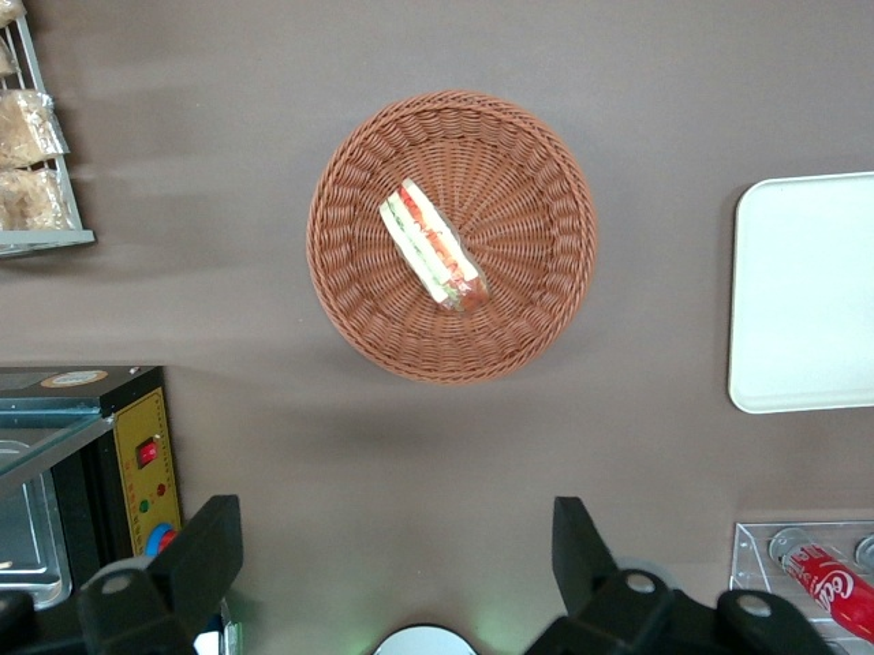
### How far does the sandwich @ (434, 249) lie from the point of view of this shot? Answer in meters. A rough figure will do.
I'd estimate 0.49 meters.

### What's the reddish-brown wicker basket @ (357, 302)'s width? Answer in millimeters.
Around 293 millimeters, I'd say.

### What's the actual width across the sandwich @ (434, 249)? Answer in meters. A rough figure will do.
Looks like 0.05 meters.

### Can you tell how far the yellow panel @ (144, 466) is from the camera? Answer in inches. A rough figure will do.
The camera is 23 inches from the yellow panel @ (144, 466).

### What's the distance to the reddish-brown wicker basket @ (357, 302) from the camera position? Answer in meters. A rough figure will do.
Around 0.58 meters.

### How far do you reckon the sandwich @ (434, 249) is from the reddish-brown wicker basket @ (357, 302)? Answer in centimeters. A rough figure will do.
I get 13 centimeters.

